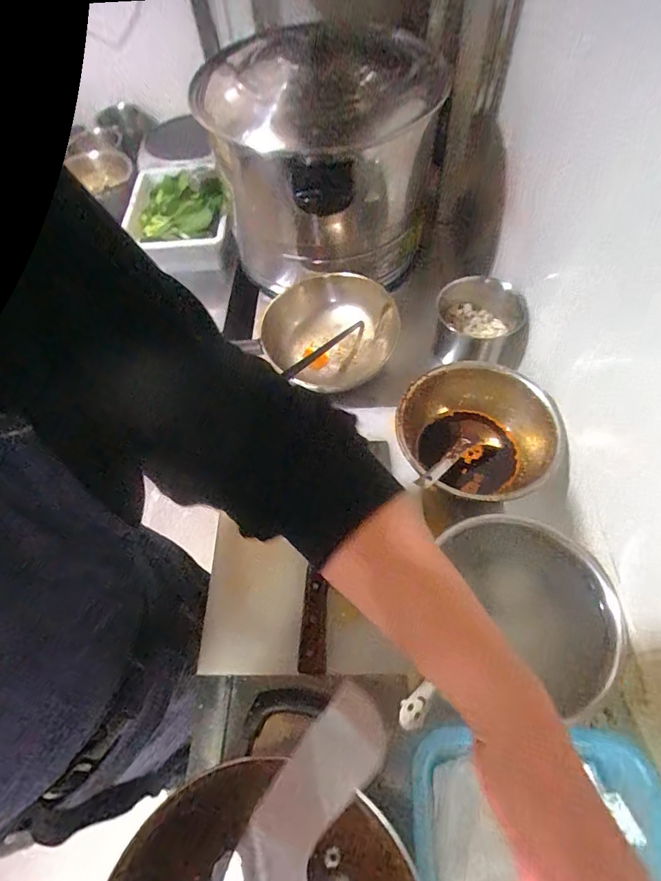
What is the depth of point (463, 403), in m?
0.58
